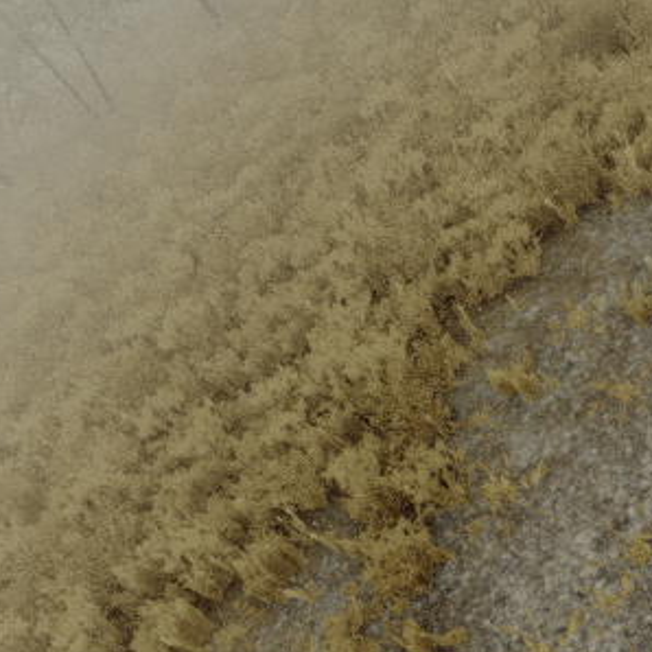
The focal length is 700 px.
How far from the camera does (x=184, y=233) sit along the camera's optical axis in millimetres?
10332

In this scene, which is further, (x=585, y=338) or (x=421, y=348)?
(x=421, y=348)

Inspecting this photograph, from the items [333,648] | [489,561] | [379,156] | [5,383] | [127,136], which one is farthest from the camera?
[127,136]

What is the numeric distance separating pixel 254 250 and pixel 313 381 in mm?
2511

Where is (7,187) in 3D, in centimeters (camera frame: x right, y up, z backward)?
(-757, 328, -1948)

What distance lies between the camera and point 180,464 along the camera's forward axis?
7302 mm

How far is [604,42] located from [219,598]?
7.03 metres

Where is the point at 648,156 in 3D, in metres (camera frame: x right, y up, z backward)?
(2.83, 1.49, -5.90)

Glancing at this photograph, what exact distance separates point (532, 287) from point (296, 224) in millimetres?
3520

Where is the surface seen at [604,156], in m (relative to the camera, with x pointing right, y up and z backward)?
(2.74, 1.65, -6.66)

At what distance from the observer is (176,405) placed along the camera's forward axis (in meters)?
7.61

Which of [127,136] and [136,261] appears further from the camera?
[127,136]

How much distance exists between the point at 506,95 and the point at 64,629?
6856 millimetres

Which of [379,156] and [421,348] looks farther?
[379,156]

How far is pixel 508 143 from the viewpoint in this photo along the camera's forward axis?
7382mm

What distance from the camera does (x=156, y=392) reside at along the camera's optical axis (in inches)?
328

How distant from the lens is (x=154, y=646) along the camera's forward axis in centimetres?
539

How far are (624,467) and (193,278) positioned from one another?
23.1 feet

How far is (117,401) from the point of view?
812 cm

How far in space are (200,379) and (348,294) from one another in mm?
1936

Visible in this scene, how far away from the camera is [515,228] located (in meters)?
6.07

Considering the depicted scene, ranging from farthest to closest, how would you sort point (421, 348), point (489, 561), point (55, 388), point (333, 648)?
point (55, 388), point (421, 348), point (489, 561), point (333, 648)

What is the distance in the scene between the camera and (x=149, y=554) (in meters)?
6.09
